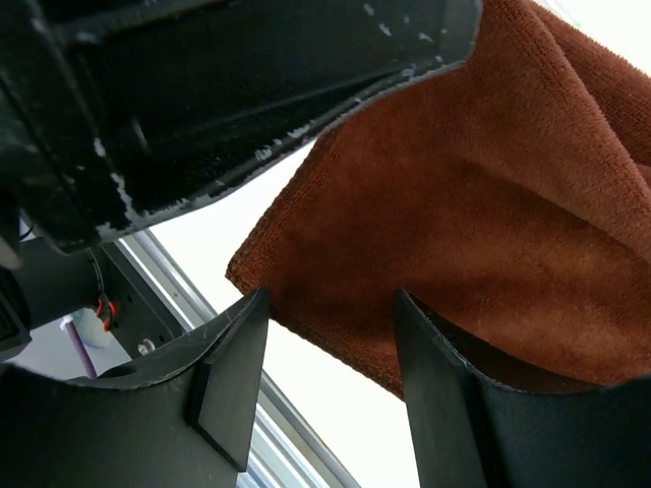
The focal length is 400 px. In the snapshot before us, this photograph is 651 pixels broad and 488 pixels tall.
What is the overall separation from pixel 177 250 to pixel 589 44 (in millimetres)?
253

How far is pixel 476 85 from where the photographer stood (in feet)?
0.43

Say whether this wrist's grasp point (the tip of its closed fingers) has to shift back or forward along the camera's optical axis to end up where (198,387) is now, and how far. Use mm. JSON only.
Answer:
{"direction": "back", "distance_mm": 75}

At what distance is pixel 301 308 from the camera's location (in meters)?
0.16

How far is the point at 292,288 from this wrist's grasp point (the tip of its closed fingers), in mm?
17

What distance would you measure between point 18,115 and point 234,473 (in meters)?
0.09

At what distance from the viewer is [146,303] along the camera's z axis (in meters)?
0.30

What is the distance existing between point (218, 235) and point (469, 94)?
0.17 metres

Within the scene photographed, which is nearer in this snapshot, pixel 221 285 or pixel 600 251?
pixel 600 251

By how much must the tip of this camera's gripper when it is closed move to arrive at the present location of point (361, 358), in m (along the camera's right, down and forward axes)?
(0.012, 0.024, 0.004)

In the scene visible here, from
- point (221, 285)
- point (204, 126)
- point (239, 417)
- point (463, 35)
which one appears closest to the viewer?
point (204, 126)

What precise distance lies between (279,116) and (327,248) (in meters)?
0.10

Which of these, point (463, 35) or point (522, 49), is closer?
point (463, 35)

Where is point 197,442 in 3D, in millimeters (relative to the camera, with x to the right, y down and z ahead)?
(-25, 36, 74)

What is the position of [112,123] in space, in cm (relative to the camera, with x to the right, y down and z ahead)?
(-2.7, -1.5, 4.8)

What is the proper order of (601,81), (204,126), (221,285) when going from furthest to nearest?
(221,285) → (601,81) → (204,126)

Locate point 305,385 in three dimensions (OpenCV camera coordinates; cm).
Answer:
(-1.8, 8.8, 26.0)

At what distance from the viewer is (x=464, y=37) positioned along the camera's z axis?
0.262 feet

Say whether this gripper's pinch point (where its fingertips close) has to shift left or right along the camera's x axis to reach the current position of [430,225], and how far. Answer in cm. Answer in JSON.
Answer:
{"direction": "right", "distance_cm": 3.9}

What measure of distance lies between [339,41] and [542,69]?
0.270 feet

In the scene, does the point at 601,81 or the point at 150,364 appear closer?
the point at 150,364

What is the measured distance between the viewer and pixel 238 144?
6.1cm

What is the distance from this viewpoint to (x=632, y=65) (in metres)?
0.13

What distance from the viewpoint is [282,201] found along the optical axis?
6.01 inches

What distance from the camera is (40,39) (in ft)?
0.12

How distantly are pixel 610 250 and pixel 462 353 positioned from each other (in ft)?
0.30

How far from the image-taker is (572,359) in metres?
0.15
